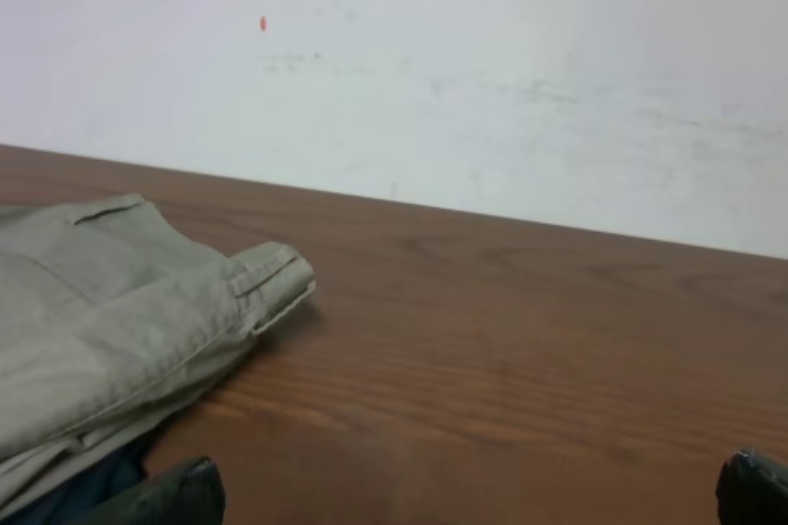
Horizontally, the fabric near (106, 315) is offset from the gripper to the left.
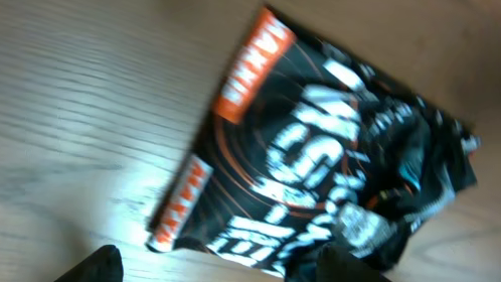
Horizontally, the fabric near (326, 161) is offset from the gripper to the right.
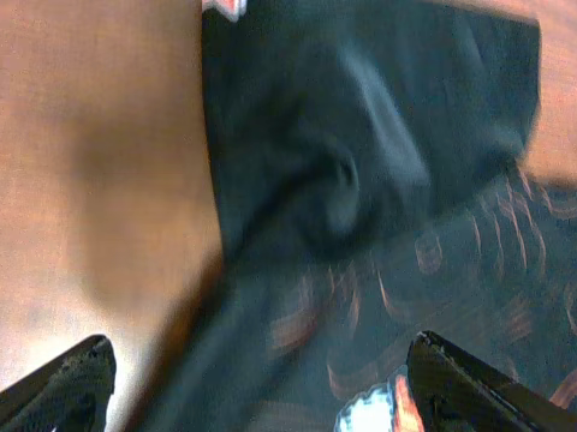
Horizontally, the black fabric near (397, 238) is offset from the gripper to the right.
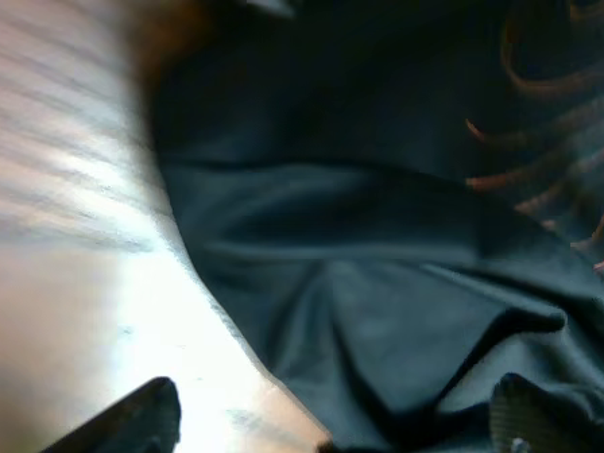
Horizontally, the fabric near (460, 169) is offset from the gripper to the right.
